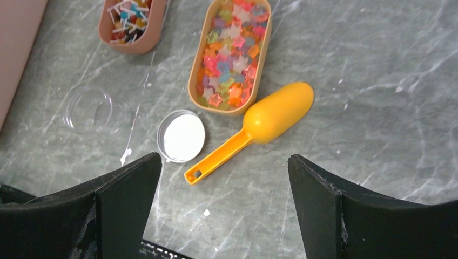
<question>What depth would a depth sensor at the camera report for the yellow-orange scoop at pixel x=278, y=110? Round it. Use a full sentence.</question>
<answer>From where the picture was taken, the yellow-orange scoop at pixel x=278, y=110 is about 13 inches away.</answer>
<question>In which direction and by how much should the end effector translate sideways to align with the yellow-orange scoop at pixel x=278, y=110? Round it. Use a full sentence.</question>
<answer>Measured left/right from the fingertips, the yellow-orange scoop at pixel x=278, y=110 sits 3 inches right.</answer>
